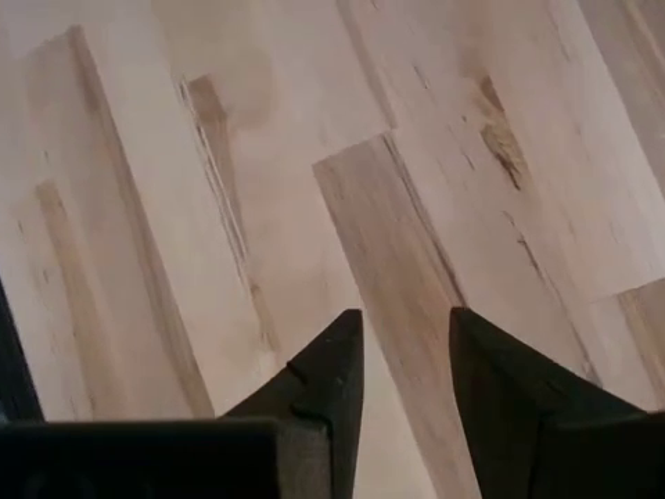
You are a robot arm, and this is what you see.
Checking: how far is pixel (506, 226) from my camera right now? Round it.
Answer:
I'd say 7 in.
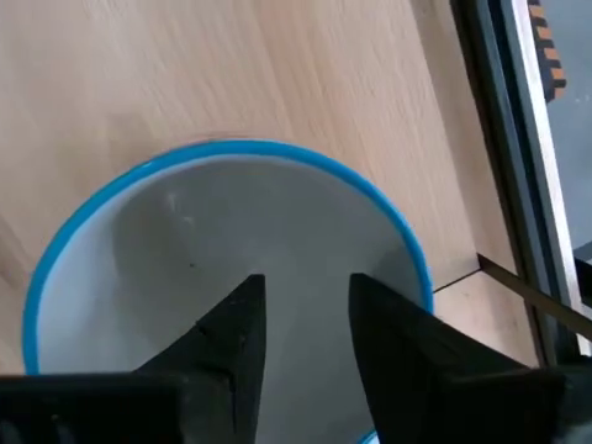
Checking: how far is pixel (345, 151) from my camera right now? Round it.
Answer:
I'd say 7 in.
